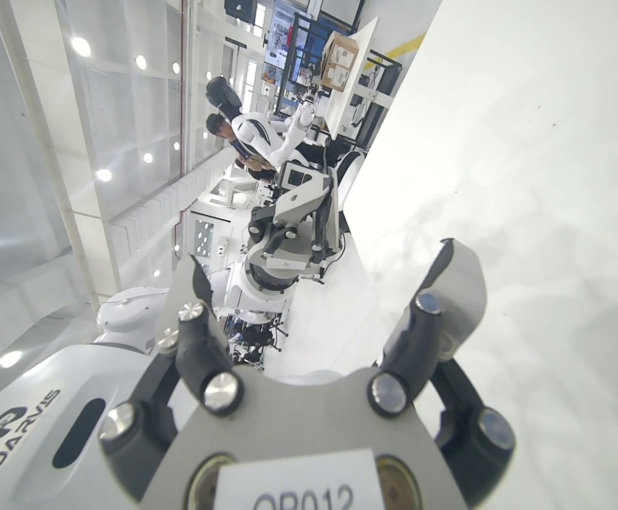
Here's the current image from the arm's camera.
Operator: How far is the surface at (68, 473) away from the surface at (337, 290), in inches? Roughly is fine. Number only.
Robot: 91
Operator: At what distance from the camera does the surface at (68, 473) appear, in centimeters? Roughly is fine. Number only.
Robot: 23
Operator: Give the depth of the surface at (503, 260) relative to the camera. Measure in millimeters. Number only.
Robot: 189
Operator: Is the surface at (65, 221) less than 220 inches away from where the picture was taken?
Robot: yes
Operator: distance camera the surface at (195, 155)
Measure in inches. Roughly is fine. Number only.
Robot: 211
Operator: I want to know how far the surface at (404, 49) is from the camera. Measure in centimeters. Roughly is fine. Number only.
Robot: 195
